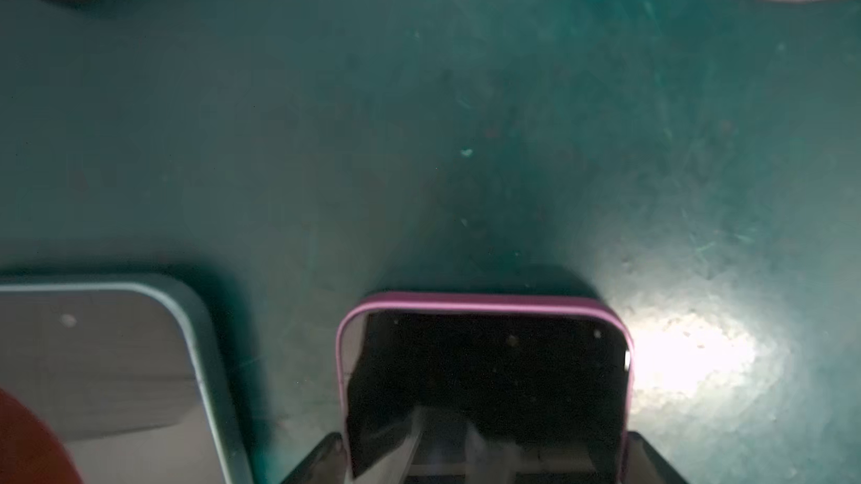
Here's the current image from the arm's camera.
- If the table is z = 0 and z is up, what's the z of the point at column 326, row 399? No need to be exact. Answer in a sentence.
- It's 0 centimeters up.
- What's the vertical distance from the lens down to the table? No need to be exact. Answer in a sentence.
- It's 9 centimeters up.
